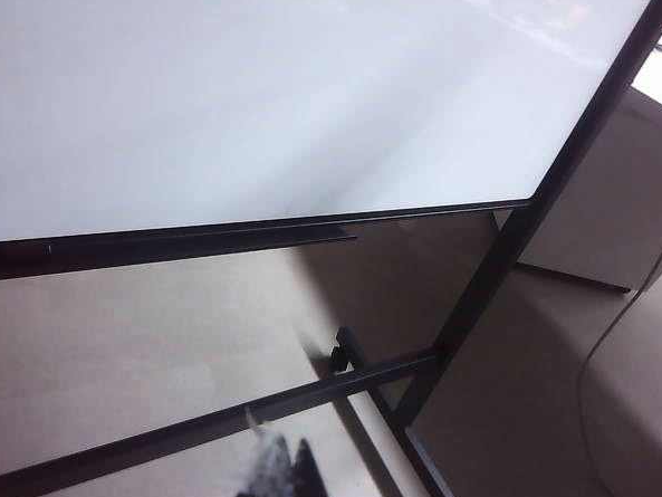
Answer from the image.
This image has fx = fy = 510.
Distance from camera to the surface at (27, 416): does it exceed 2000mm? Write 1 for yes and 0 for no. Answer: 0
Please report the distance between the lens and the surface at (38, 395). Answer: Approximately 1054mm
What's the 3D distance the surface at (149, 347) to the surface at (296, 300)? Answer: Approximately 419mm
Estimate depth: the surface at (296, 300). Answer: Approximately 1449mm
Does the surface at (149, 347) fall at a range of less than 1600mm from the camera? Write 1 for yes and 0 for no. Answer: 1
